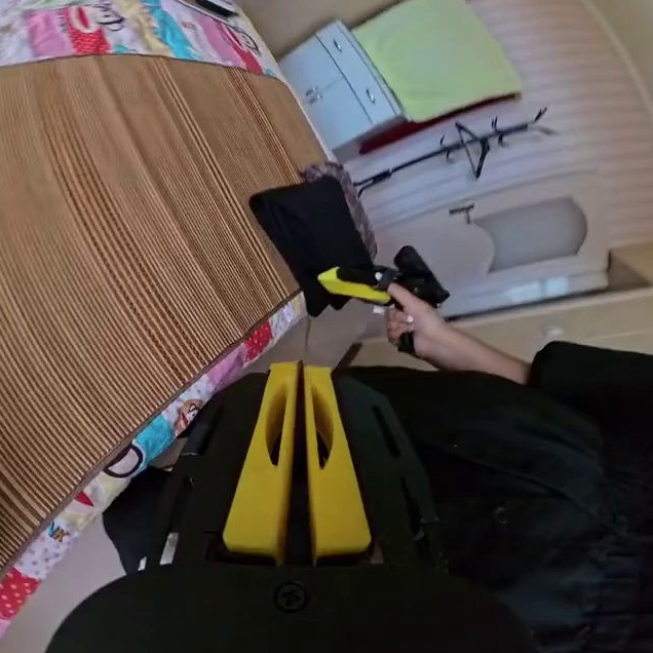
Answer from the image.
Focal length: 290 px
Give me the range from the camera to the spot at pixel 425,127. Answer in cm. Looks like 220.4 centimetres.
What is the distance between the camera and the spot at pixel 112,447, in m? Its depth is about 0.454 metres.
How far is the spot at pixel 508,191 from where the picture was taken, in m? 2.214 metres or so.
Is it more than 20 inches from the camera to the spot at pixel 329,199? yes
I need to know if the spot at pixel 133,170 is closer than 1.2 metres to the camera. yes
